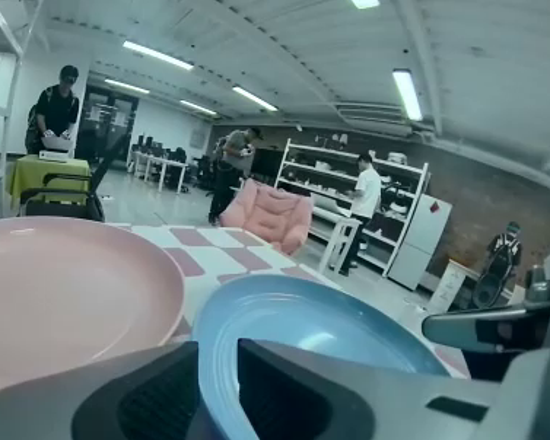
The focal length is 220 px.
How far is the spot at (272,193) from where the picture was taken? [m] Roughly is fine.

approximately 2.02 metres

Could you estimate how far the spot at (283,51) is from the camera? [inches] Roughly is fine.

approximately 115 inches

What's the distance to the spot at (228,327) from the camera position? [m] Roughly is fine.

approximately 0.18 metres

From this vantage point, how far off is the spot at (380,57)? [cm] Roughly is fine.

approximately 251 centimetres

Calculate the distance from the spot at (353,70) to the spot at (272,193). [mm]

approximately 2582 millimetres

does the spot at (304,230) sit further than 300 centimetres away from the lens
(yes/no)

no

